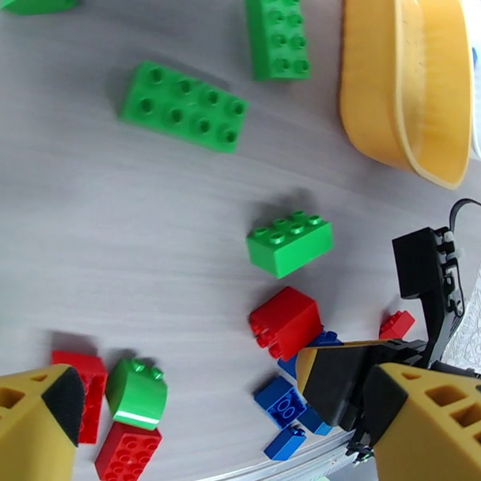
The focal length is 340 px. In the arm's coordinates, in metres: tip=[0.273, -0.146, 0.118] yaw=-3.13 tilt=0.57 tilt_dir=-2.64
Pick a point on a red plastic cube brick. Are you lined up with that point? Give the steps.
Red plastic cube brick: at (285, 323)
Where the gripper would land: (121, 282)
Offset right in the picture ≈ 0.100 m
Offset up in the picture ≈ -0.039 m
Picture right, in the arm's axes = (cos(yaw), sin(yaw)) = (cos(-3.13), sin(-3.13)) = (-1.000, -0.012)
Picture up, in the arm's axes = (-sin(yaw), cos(yaw)) = (0.012, -1.000)
Move = offset right × picture right + offset up × picture up = 0.100 × (-1.000, -0.012) + (-0.039) × (0.012, -1.000) = (-0.100, 0.038) m
Goal = tip + move = (0.273, -0.146) + (-0.100, 0.038) = (0.173, -0.108) m
Length of the move = √((-0.100)² + 0.038²) = 0.107 m
Lined up (within 0.02 m)? 0.107 ≥ 0.02, so no
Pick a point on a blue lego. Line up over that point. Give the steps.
Blue lego: at (278, 398)
Where the gripper would land: (121, 282)
Offset right in the picture ≈ 0.111 m
Offset up in the picture ≈ -0.119 m
Picture right, in the arm's axes = (cos(yaw), sin(yaw)) = (cos(-3.13), sin(-3.13)) = (-1.000, -0.012)
Picture up, in the arm's axes = (-sin(yaw), cos(yaw)) = (0.012, -1.000)
Move = offset right × picture right + offset up × picture up = 0.111 × (-1.000, -0.012) + (-0.119) × (0.012, -1.000) = (-0.112, 0.118) m
Goal = tip + move = (0.273, -0.146) + (-0.112, 0.118) = (0.161, -0.028) m
Length of the move = √((-0.112)² + 0.118²) = 0.163 m
Lined up before the move (within 0.02 m)? 0.163 ≥ 0.02, so no
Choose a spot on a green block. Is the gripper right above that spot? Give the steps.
Green block: at (168, 102)
Where the gripper would land: (121, 282)
Offset right in the picture ≈ 0.021 m
Offset up in the picture ≈ 0.096 m
Picture right, in the arm's axes = (cos(yaw), sin(yaw)) = (cos(-3.13), sin(-3.13)) = (-1.000, -0.012)
Picture up, in the arm's axes = (-sin(yaw), cos(yaw)) = (0.012, -1.000)
Move = offset right × picture right + offset up × picture up = 0.021 × (-1.000, -0.012) + 0.096 × (0.012, -1.000) = (-0.020, -0.096) m
Goal = tip + move = (0.273, -0.146) + (-0.020, -0.096) = (0.253, -0.242) m
Length of the move = √((-0.020)² + (-0.096)²) = 0.098 m
Lined up (within 0.02 m)? 0.098 ≥ 0.02, so no
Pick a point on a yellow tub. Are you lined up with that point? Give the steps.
Yellow tub: at (424, 119)
Where the gripper would land: (121, 282)
Offset right in the picture ≈ 0.304 m
Offset up in the picture ≈ 0.125 m
Picture right, in the arm's axes = (cos(yaw), sin(yaw)) = (cos(-3.13), sin(-3.13)) = (-1.000, -0.012)
Picture up, in the arm's axes = (-sin(yaw), cos(yaw)) = (0.012, -1.000)
Move = offset right × picture right + offset up × picture up = 0.304 × (-1.000, -0.012) + 0.125 × (0.012, -1.000) = (-0.302, -0.129) m
Goal = tip + move = (0.273, -0.146) + (-0.302, -0.129) = (-0.029, -0.275) m
Length of the move = √((-0.302)² + (-0.129)²) = 0.328 m
Lined up (within 0.02 m)? 0.328 ≥ 0.02, so no
